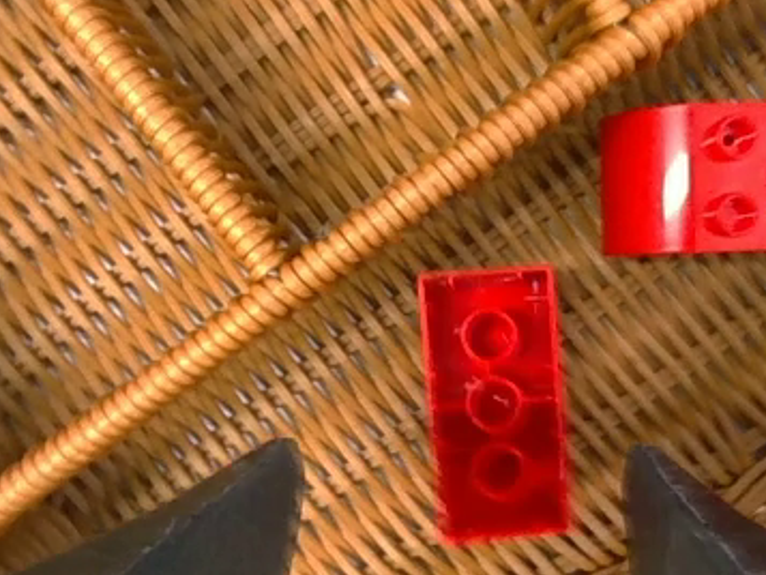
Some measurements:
[request] I want a half-size crop that includes the part of the wicker tray located at [136, 116]. Which half do I discard, right or left?
[reply] Right
[request] Which border of the image, right or left, is farther from the wicker tray located at [136, 116]?
[reply] Right
